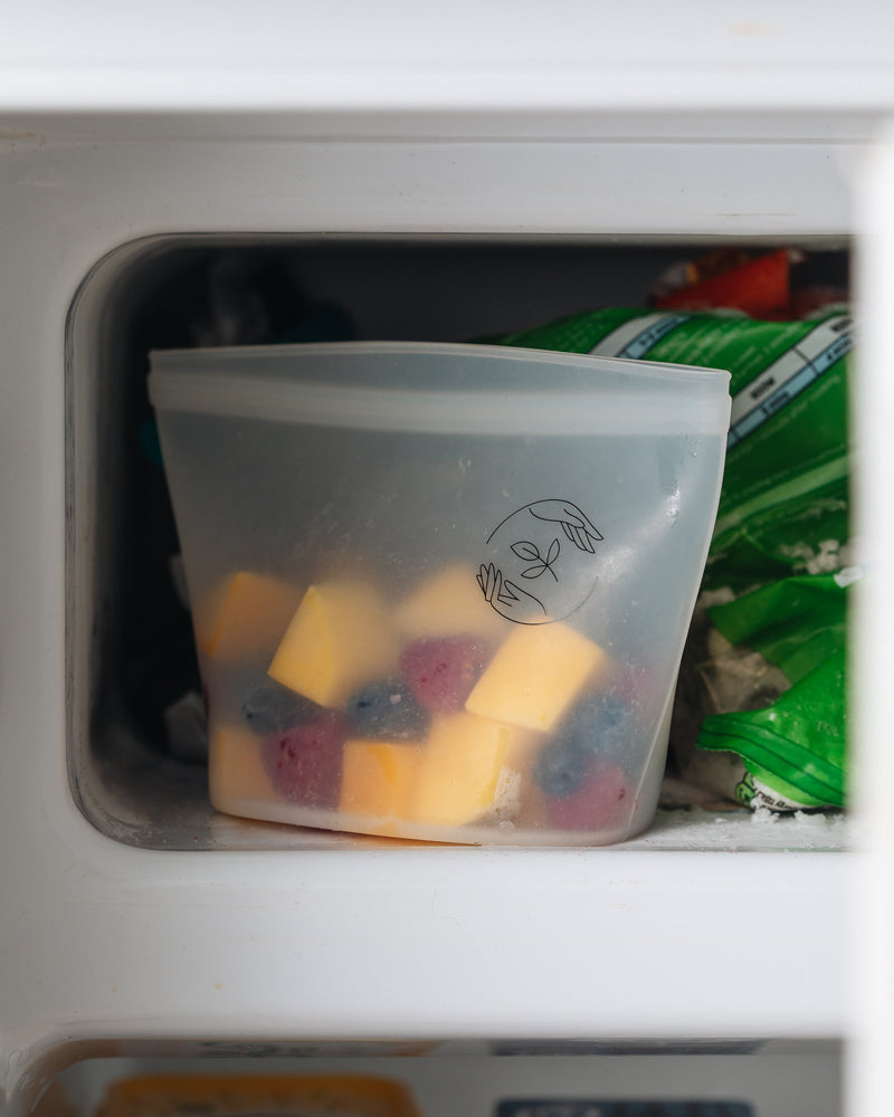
Give the depth of the raspberry seen at x=307, y=761 relative to the camera.
Options: 375mm | 266mm | 189mm | 135mm
-> 375mm
Estimate the mango cube seen at x=536, y=676's real width, not how big it looks in the image.
Options: 53mm | 105mm | 27mm | 208mm
-> 27mm
What width must the gripper clear to close on the raspberry seen at x=307, y=761?
Options: 12mm | 6mm | 24mm | 47mm
-> 24mm
How long is the mango cube seen at x=536, y=676, measured along its longest visible side?
Options: 19mm | 39mm
-> 39mm
